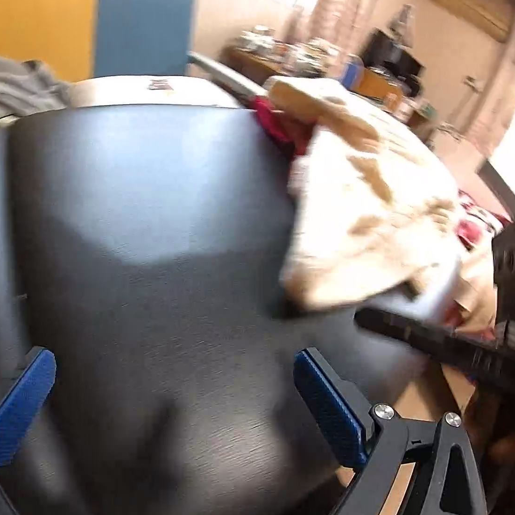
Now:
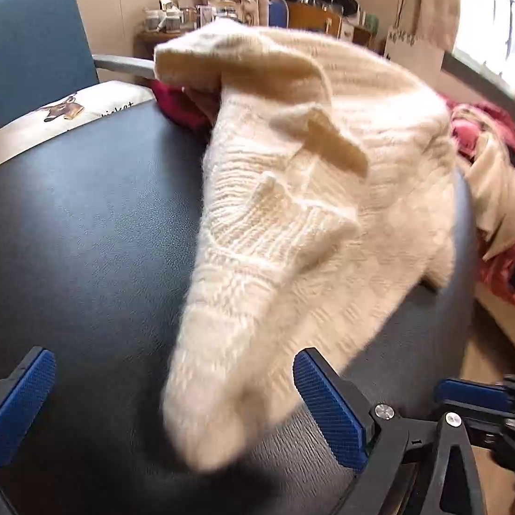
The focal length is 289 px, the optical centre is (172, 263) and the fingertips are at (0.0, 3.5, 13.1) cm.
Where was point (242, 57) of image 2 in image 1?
[340, 112]
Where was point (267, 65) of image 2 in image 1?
[354, 124]
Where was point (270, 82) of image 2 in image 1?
[350, 133]
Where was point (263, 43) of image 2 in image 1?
[355, 108]
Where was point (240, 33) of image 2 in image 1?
[344, 98]
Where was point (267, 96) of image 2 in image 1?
[346, 141]
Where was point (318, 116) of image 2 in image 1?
[373, 163]
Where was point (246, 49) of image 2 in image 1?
[344, 108]
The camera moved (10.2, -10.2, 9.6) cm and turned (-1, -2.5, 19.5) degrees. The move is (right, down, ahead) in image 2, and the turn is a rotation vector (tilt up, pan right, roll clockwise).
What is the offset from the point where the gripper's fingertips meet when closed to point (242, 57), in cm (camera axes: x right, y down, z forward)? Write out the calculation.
Match in image 1: (340, 112)
Lens distortion: too large to triangulate
Depth by eye ≈ 19.8 cm
Right of the camera ≈ 6.1 cm
Down from the camera ≈ -17.9 cm
Offset = (right, down, depth) − fingertips = (6.1, -17.9, 19.8) − (0.0, 3.5, 13.1) = (6.1, -21.4, 6.7) cm
Would closing now pinch that exact spot? no
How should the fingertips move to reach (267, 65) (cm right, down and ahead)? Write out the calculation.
Match in image 1: (354, 124)
Lens distortion: too large to triangulate
Depth by eye ≈ 19.0 cm
Right of the camera ≈ 8.0 cm
Down from the camera ≈ -16.6 cm
Offset = (right, down, depth) − fingertips = (8.0, -16.6, 19.0) − (0.0, 3.5, 13.1) = (8.0, -20.1, 5.9) cm
Would closing now pinch that exact spot? no
